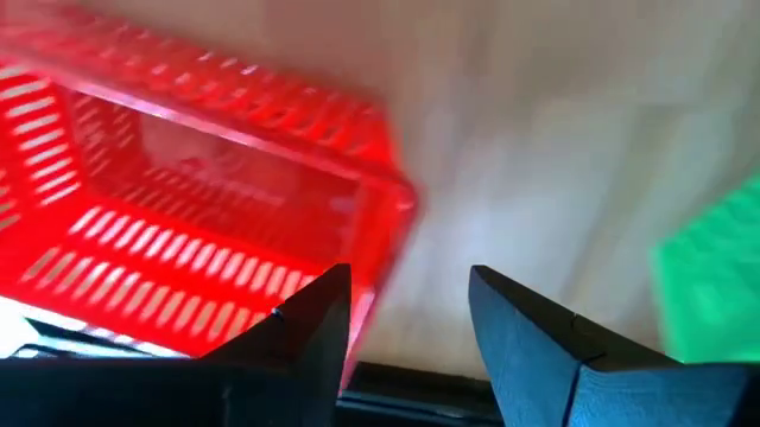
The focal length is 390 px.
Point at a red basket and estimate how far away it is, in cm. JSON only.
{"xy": [202, 182], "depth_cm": 16.6}
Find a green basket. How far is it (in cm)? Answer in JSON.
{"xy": [708, 256], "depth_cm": 13.2}
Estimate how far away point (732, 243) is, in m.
0.125
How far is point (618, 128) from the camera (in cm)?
12.7
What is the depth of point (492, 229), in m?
0.162
